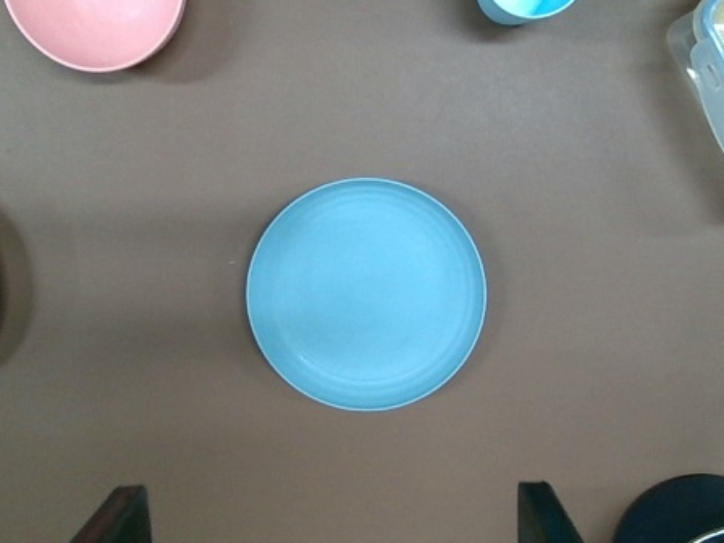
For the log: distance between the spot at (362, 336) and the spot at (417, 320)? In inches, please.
2.0 inches
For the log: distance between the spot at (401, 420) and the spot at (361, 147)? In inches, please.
9.6 inches
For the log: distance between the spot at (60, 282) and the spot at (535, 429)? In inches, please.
17.3 inches
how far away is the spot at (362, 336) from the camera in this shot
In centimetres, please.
54.5 centimetres
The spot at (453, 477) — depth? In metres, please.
0.572 metres
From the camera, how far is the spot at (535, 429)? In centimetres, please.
56.1 centimetres
